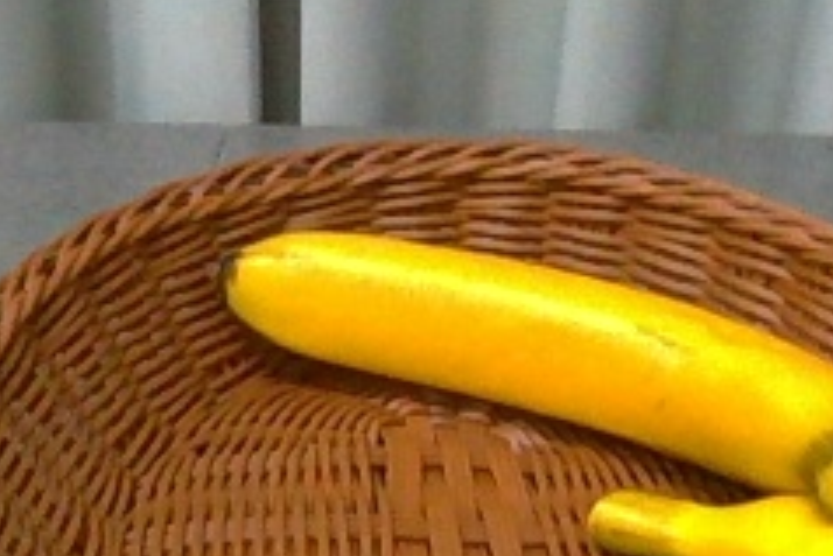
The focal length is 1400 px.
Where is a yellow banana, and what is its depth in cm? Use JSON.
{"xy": [645, 365], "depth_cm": 35.5}
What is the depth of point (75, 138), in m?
0.619
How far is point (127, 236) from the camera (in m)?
0.383
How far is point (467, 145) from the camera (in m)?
0.422
